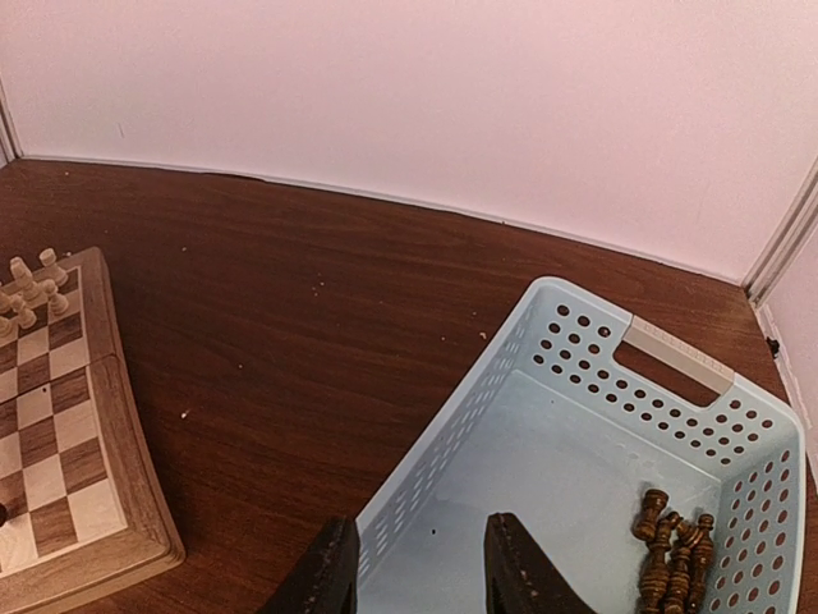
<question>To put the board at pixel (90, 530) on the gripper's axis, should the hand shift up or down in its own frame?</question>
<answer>down</answer>
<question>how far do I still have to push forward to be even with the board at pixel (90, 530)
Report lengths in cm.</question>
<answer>~3.9 cm</answer>
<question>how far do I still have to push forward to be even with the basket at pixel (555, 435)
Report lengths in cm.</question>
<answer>~15.1 cm</answer>
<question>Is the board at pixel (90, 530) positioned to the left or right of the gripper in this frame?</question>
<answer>left</answer>
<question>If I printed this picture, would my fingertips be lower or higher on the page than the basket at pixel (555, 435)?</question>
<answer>lower</answer>
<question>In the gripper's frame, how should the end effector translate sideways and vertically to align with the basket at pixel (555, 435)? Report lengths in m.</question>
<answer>0.092 m to the right and 0.103 m down</answer>
